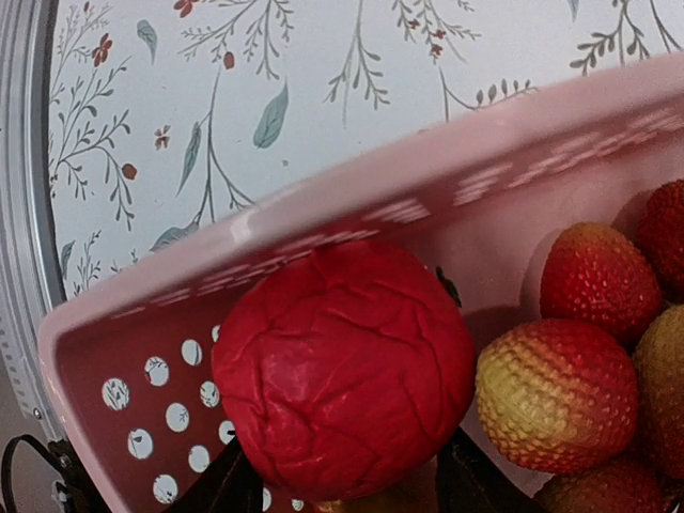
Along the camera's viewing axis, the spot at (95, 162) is 6.1 inches out.
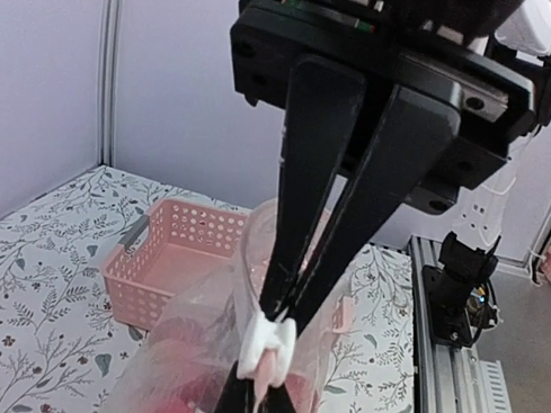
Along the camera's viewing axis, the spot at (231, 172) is 32.3 inches out.
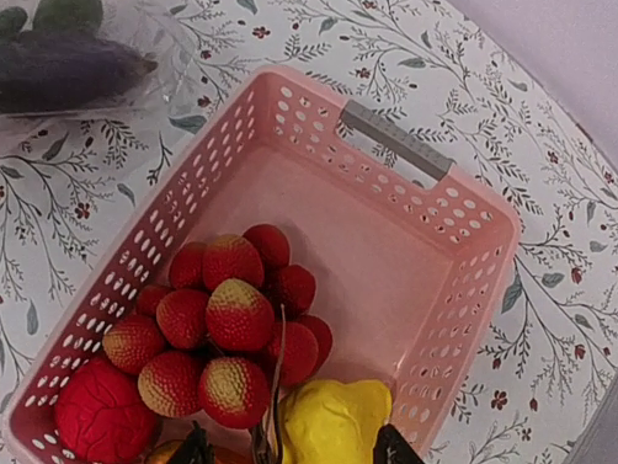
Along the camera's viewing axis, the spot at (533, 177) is 15.0 inches out.
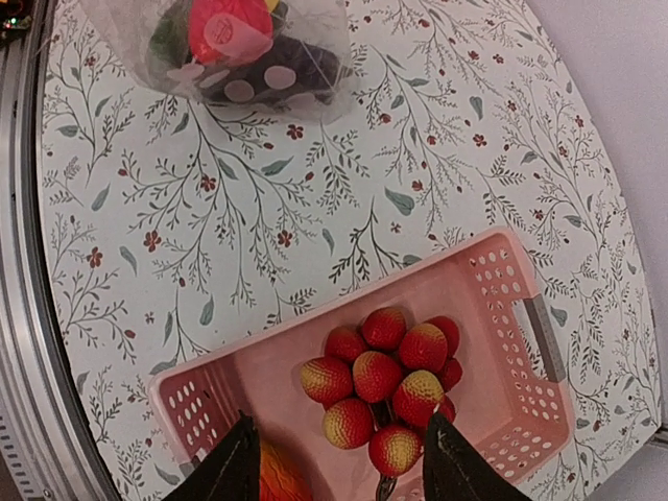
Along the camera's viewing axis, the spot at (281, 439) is 11.0 inches out.
